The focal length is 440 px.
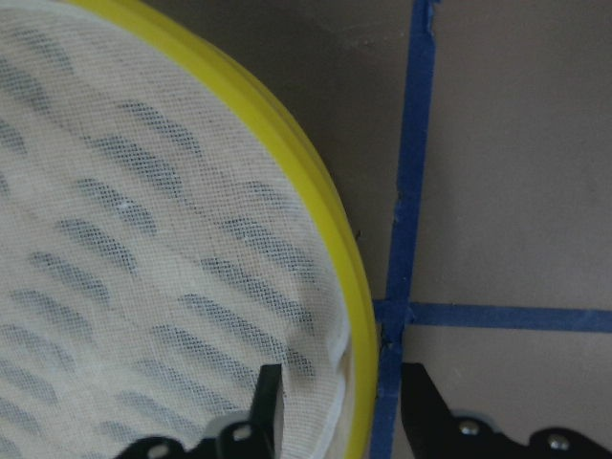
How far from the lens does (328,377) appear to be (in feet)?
0.512

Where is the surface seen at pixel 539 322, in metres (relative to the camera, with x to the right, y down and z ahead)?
(0.097, 0.039, 0.185)

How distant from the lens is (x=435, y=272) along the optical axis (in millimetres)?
180

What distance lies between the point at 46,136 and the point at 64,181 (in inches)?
0.58

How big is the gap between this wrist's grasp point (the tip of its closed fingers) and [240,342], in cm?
4.0

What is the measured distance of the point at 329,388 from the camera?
0.156m

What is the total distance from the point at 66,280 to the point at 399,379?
0.137 metres

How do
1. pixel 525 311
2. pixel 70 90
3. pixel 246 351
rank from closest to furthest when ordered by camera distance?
pixel 70 90 → pixel 246 351 → pixel 525 311

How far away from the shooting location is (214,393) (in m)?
0.163

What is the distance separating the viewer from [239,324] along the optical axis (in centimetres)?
15.7

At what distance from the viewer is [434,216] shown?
174mm

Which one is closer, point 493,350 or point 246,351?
point 246,351

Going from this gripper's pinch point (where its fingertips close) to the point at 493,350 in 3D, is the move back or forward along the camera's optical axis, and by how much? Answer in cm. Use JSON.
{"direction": "forward", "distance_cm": 2.8}

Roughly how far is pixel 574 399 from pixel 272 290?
146 millimetres

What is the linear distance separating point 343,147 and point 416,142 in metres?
0.027

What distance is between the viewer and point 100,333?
0.158 meters

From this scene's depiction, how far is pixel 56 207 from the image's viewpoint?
0.147 meters

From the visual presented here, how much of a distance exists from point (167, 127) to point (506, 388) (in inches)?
6.82

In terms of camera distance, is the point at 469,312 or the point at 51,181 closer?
the point at 51,181

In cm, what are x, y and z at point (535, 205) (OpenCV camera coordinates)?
(8.8, -1.0, 17.3)

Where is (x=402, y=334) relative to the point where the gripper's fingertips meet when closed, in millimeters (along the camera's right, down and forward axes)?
(28, -14, 26)

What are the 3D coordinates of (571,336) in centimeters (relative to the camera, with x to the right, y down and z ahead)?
(11.1, 4.5, 18.7)

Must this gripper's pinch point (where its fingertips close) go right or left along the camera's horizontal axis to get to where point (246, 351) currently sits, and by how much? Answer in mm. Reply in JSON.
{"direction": "left", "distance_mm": 34}

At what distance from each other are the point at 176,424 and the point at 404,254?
0.109 m

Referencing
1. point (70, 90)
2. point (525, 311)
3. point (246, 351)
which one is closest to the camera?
point (70, 90)

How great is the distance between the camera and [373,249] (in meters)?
0.177

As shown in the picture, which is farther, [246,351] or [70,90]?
[246,351]
